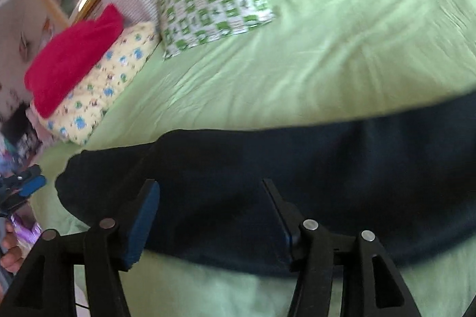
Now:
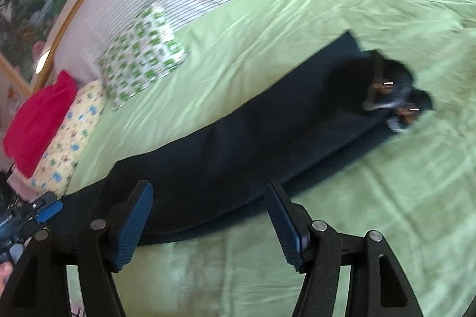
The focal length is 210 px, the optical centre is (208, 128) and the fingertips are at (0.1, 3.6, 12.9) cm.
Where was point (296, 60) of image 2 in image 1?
[433, 73]
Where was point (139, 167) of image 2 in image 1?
[218, 149]
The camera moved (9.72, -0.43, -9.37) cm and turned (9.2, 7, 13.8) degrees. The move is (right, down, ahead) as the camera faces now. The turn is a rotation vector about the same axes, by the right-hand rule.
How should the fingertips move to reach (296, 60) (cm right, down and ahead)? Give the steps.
Same point in image 1: (433, 73)
Lens distortion: too large to triangulate
Depth ≈ 25.6 cm
Right of the camera ≈ 11.9 cm
Down from the camera ≈ -9.3 cm
From the fingertips = (right, down, depth) - fingertips = (11.9, -9.3, 25.6) - (0.1, 3.6, 12.9) = (11.8, -12.9, 12.7) cm
If I closed now, would that point be between the fingertips? no
